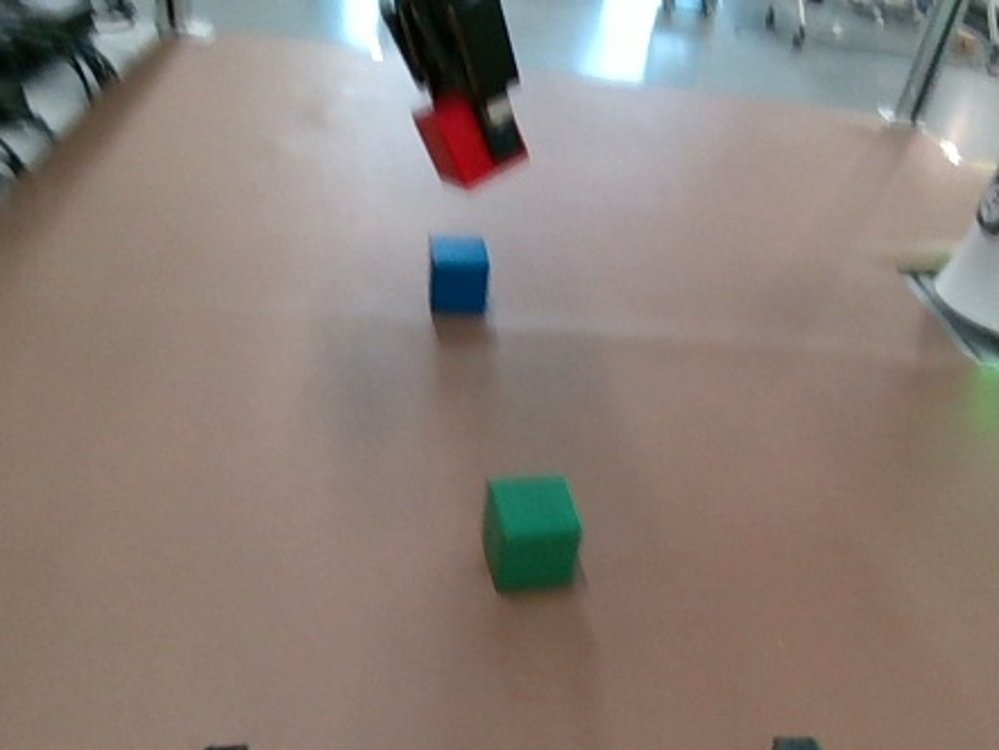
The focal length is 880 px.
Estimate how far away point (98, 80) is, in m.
1.102
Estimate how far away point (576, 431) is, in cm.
68.4
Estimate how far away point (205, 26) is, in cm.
138.2
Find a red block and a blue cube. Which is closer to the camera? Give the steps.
Red block: at (467, 137), depth ~ 55.9 cm
Blue cube: at (458, 275), depth ~ 76.3 cm
Comparison: 55.9 < 76.3
Closer: red block
